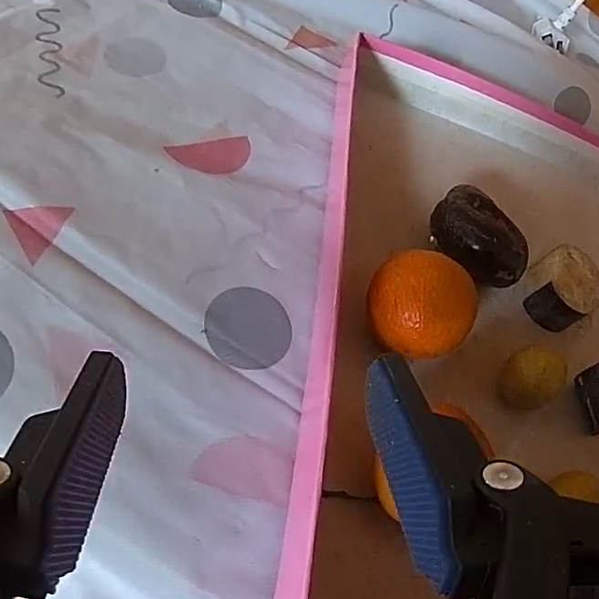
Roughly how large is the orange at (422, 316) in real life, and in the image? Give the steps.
Physical size ≈ 3.6 cm
Edge pixels: (422, 250), (422, 357)
Size in the image = 357 - 250 = 107 px
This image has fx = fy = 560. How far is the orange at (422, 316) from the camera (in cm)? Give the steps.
Depth = focal length · physical size / size in the image = 560 · 3.6 / 107 = 18.8 cm
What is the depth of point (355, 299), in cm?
20.5
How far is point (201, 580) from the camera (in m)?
0.137
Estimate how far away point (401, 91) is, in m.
0.286
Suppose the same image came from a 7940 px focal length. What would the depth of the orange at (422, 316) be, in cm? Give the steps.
Depth = focal length · physical size / size in the image = 7940 · 3.6 / 107 = 267.1 cm
